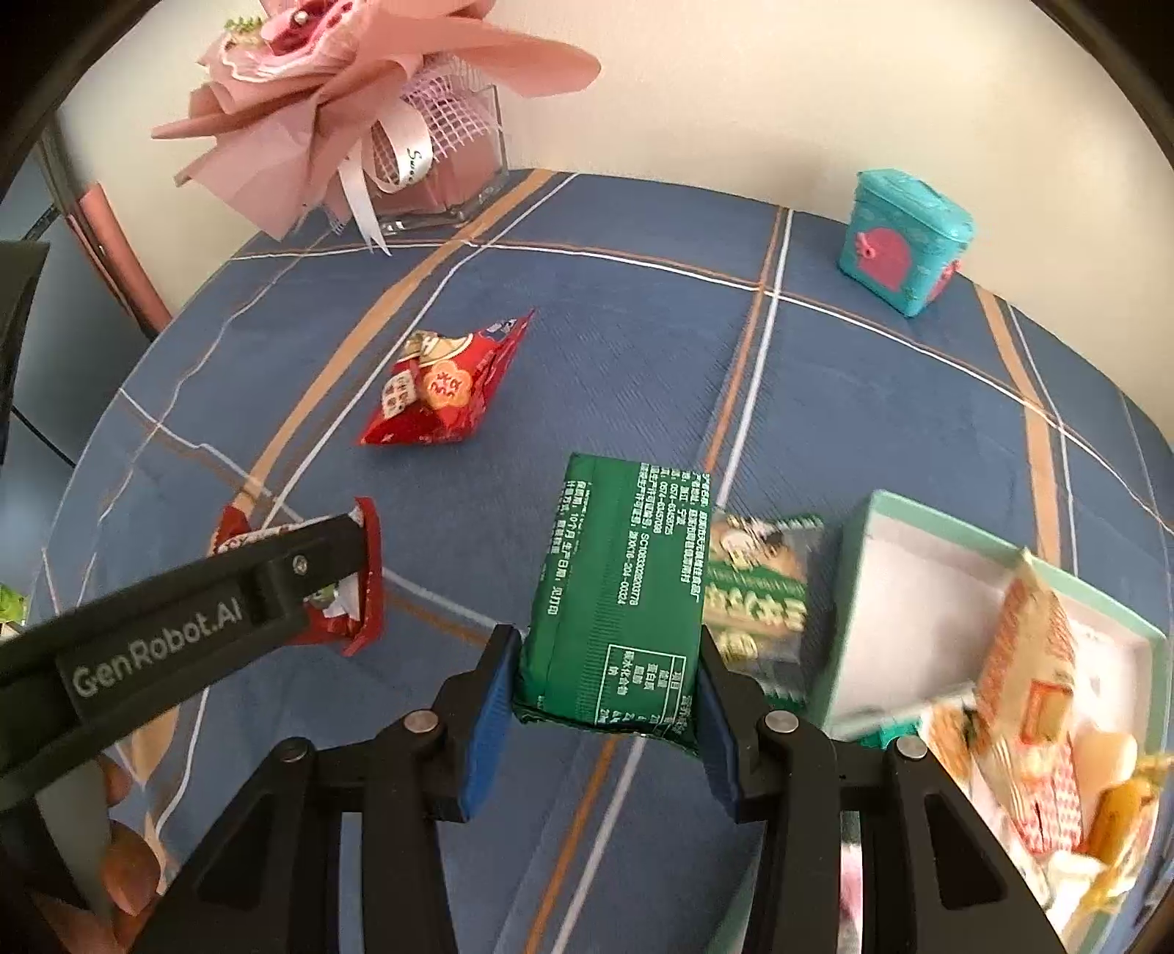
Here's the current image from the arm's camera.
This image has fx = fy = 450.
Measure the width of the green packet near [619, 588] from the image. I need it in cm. 4.0 cm
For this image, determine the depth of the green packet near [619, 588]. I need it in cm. 10.5 cm
